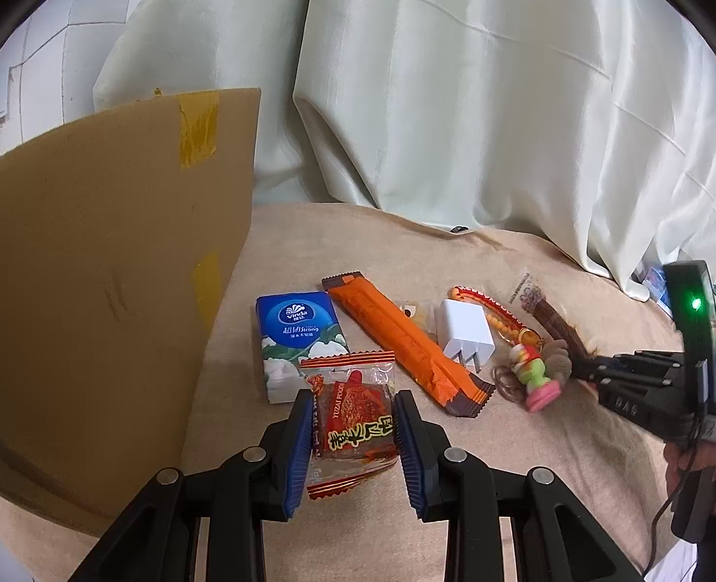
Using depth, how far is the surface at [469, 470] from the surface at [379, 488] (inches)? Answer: approximately 3.8 in
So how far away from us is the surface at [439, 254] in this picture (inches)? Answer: approximately 13.1 in
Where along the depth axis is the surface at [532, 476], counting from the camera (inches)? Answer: approximately 2.3 in
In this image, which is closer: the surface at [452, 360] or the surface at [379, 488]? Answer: the surface at [379, 488]
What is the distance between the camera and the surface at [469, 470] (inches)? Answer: approximately 2.5 in
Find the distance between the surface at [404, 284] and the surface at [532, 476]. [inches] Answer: approximately 8.9 in
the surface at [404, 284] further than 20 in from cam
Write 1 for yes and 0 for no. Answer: 0
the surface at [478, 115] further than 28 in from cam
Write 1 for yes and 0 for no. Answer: 0
